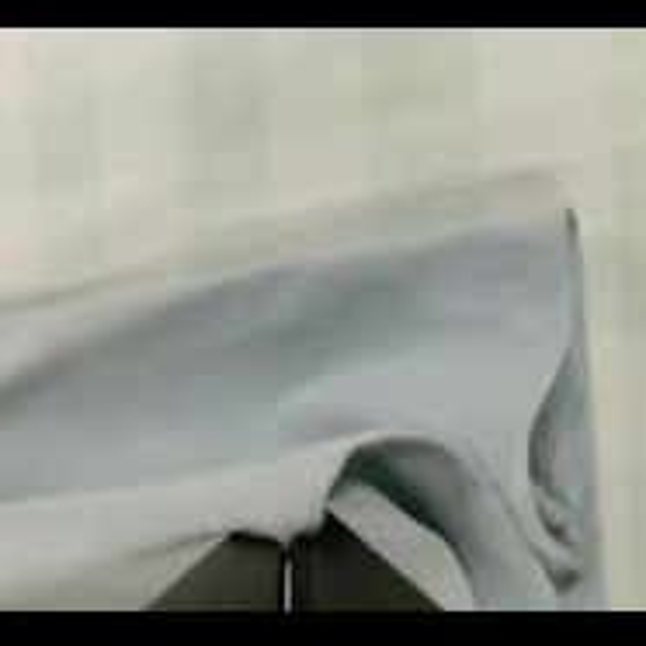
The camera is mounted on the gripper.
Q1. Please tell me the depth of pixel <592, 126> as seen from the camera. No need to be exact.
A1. 25 centimetres

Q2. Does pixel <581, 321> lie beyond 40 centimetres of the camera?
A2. nope

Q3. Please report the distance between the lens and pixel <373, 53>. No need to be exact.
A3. 28 centimetres

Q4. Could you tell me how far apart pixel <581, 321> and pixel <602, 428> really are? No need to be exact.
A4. 3 centimetres

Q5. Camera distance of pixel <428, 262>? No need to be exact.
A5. 27 centimetres

